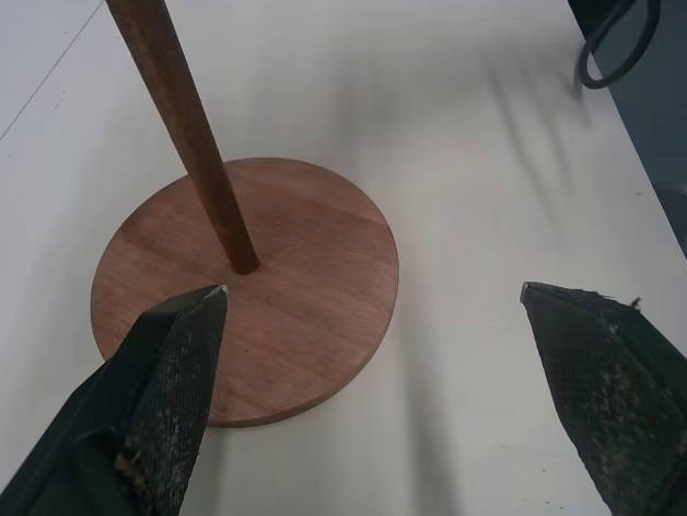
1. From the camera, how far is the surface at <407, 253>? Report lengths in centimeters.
21.3 centimeters.
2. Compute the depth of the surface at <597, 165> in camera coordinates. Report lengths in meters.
0.240 meters.
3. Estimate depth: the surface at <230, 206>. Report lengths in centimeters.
16.1 centimeters.
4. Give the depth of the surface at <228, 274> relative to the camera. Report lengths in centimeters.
19.7 centimeters.
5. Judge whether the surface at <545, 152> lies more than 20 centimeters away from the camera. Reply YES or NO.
YES.
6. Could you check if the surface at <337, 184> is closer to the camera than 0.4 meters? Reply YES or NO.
YES.
